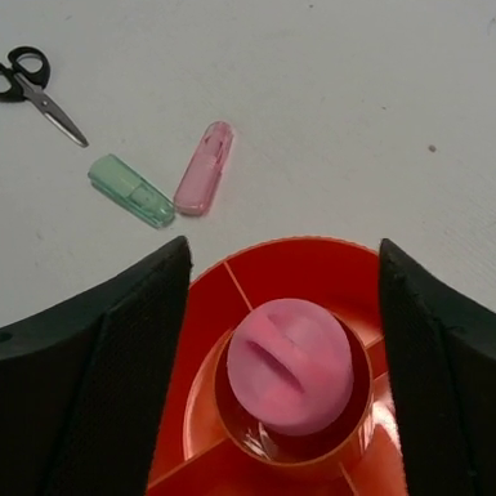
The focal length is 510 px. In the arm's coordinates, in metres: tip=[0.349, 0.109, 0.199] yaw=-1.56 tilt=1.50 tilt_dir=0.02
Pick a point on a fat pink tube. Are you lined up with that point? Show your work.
Fat pink tube: at (293, 365)
Going straight down, the gripper lands at: (292, 293)
Gap right in the image ≈ 0.001 m
Gap up in the image ≈ -0.026 m
Image right, in the arm's axes = (cos(yaw), sin(yaw)) = (cos(-1.56), sin(-1.56)) = (0.011, -1.000)
Image up, in the arm's axes = (-sin(yaw), cos(yaw)) = (1.000, 0.011)
Move = gap right × image right + gap up × image up = 0.001 × (0.011, -1.000) + (-0.026) × (1.000, 0.011) = (-0.026, -0.001) m
New position = tip + move = (0.349, 0.109) + (-0.026, -0.001) = (0.323, 0.108) m
Distance to move = √((-0.026)² + (-0.001)²) = 0.026 m
Lined up (within 0.02 m)? 0.026 ≥ 0.02, so no
